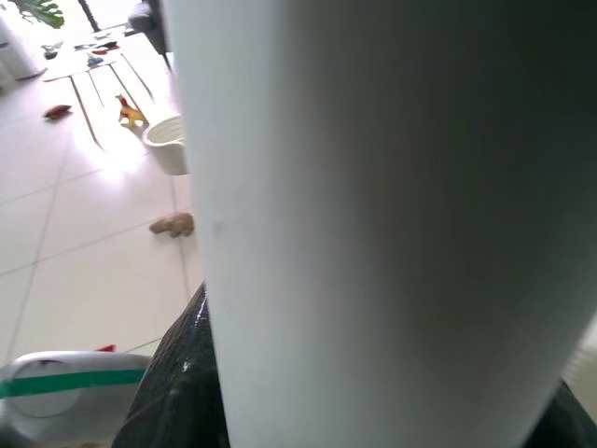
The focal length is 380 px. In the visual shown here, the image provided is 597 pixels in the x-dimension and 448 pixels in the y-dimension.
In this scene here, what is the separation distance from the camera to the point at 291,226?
0.053 meters

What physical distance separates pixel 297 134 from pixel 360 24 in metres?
0.015

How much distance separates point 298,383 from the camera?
6.1cm

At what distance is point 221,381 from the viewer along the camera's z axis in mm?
64

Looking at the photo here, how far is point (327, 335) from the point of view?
57 mm

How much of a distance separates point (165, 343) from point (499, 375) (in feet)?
0.189

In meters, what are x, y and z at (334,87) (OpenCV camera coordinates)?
(0.004, -0.016, 0.046)

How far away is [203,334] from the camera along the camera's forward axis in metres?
0.067

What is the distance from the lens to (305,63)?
0.152 feet

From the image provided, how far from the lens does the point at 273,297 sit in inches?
2.28

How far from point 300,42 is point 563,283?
0.051m

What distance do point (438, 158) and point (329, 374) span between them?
3.7 cm

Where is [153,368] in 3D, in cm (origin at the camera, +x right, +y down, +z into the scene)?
(-2.5, 2.5, 6.4)

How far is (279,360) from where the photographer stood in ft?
0.199

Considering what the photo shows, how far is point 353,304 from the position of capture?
0.054 meters

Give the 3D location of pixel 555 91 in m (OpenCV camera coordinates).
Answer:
(0.031, -0.015, 0.046)

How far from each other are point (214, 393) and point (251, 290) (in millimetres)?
19

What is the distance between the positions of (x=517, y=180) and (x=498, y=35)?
0.058 feet
